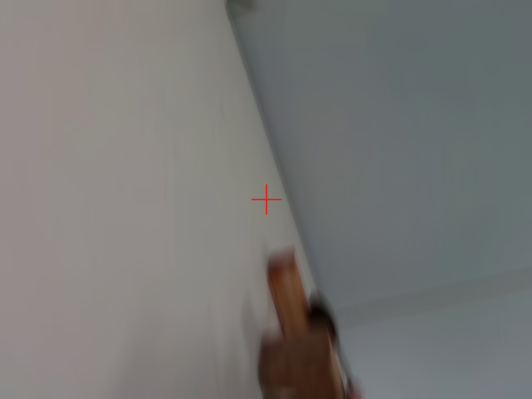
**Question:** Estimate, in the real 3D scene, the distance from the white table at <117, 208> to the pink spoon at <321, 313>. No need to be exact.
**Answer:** I'd say 7 inches.

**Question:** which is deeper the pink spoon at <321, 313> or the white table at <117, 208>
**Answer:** The pink spoon is further away.

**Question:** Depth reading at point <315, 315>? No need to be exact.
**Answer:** 11 inches.

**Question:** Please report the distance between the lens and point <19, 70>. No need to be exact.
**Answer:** The camera is 4 inches from point <19, 70>.

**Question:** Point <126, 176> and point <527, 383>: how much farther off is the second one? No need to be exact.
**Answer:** Approximately 24 inches.

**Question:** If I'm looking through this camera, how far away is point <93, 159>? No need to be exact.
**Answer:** Point <93, 159> sits about 5 inches away.

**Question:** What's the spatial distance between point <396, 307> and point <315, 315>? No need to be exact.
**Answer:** It comes to 16 inches.

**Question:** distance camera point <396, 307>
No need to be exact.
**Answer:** Around 26 inches.

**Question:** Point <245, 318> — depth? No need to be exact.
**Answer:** That's 8 inches.

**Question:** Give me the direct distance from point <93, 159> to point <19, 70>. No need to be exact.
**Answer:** About 1 inch, straight-line.

